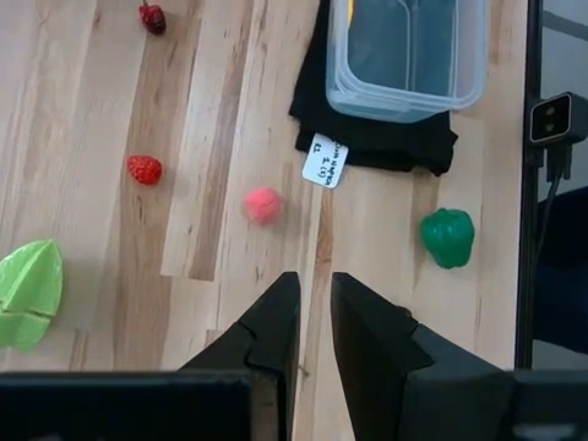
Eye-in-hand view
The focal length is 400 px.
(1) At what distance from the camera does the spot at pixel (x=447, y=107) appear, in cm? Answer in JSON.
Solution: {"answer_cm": 31.5}
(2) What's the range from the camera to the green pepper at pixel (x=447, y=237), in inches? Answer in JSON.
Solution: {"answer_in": 14.2}
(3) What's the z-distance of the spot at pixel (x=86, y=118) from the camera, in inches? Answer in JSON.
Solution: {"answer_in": 12.7}
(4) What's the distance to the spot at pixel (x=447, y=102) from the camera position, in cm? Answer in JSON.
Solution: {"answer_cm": 31.3}
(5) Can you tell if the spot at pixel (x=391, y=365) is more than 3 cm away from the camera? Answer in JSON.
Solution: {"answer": true}
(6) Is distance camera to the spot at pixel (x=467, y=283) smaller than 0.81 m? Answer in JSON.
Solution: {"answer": true}
